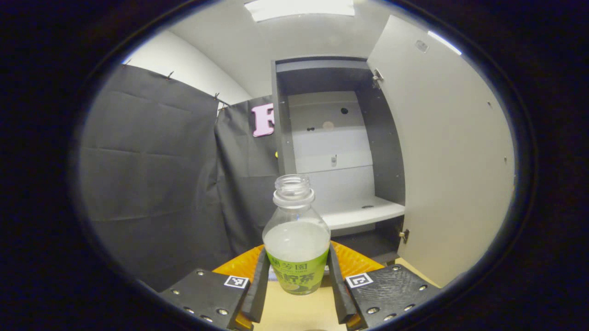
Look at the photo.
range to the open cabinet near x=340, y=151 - 67 cm
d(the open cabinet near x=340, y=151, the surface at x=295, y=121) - 28 cm
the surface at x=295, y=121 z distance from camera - 70 cm
